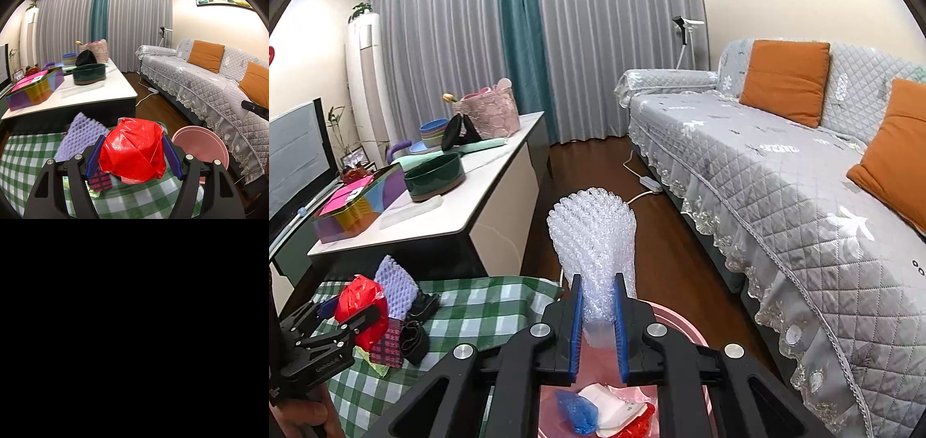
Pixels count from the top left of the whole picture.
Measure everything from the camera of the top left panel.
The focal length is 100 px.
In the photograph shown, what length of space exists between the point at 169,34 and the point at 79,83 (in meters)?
2.338

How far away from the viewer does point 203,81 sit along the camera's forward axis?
0.561 m

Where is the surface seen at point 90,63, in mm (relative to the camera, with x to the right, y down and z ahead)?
(-283, -296, 570)

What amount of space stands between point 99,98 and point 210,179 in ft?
0.901

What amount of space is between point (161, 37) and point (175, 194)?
2.472 meters

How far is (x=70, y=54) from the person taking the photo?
597 millimetres

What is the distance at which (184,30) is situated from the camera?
1.371m

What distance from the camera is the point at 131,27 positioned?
156.9 cm

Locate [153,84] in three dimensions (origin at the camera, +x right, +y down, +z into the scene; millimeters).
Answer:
(250, -327, 1285)

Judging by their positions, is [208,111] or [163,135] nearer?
[163,135]

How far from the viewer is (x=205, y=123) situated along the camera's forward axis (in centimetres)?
60.1

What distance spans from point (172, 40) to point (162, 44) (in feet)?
0.975

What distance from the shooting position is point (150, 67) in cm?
126.7

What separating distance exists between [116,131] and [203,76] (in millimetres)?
738

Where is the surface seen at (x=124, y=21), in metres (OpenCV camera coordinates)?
(-0.202, -1.722, 1.457)

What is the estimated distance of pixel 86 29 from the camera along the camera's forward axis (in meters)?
1.326

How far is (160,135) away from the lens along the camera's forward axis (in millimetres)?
112

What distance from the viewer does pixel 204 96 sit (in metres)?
0.569

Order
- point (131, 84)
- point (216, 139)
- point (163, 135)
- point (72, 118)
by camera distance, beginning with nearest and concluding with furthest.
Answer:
point (163, 135) → point (72, 118) → point (216, 139) → point (131, 84)

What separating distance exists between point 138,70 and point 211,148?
2.090 meters

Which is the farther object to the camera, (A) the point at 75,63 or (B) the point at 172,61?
(B) the point at 172,61

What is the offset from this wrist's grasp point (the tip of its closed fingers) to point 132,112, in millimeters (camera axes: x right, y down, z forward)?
(-5, -28, 178)

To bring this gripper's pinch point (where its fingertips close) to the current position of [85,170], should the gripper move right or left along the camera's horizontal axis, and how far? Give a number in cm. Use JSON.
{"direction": "left", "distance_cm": 3.6}

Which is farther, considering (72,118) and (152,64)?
(152,64)

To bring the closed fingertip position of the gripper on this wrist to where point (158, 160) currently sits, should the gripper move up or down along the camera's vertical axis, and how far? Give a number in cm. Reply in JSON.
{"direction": "down", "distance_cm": 1.8}

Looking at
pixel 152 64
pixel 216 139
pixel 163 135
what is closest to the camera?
pixel 163 135

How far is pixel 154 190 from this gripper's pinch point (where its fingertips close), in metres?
0.141
